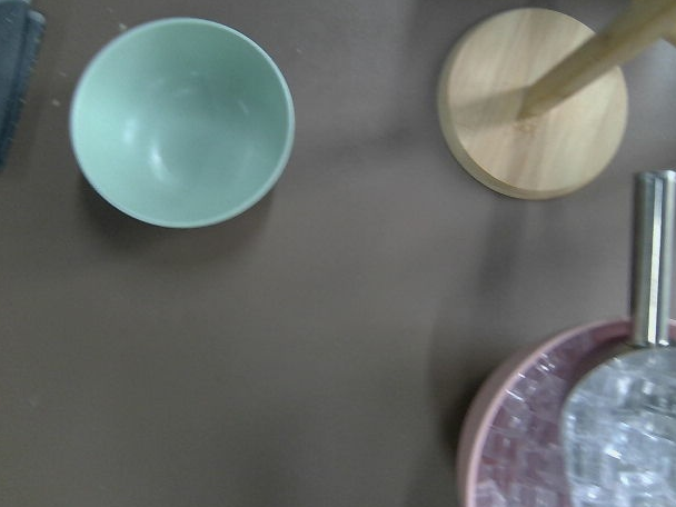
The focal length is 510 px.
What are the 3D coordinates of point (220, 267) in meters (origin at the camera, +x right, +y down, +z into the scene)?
(-0.084, 0.010, 0.369)

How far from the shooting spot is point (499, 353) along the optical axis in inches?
15.20

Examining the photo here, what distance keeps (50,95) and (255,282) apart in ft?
0.652

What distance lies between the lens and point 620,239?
0.404m

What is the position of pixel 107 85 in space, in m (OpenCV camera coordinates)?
(-0.148, -0.108, 0.327)

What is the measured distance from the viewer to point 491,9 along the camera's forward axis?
0.407 metres

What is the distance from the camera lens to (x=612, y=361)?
11.60 inches

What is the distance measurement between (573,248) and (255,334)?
251mm

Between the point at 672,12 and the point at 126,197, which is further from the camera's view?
the point at 126,197

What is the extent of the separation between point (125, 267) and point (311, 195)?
142 mm

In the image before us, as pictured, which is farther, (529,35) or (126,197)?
(529,35)

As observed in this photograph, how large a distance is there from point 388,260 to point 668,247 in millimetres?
177

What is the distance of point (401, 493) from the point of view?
370 millimetres

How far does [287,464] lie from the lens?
36.4 cm

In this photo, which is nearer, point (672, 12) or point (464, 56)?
point (672, 12)

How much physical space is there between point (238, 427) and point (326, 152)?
20.8 centimetres

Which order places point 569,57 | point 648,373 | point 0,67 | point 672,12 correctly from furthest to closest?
point 0,67 → point 569,57 → point 648,373 → point 672,12

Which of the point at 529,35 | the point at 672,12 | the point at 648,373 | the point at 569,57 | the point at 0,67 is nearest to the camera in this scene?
the point at 672,12

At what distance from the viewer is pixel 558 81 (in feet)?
1.120

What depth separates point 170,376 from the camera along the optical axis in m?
0.359

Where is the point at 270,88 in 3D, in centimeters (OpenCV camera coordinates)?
(-4.4, -10.8, 33.5)

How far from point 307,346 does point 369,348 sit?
0.150 feet

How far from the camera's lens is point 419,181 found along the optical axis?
39.0cm
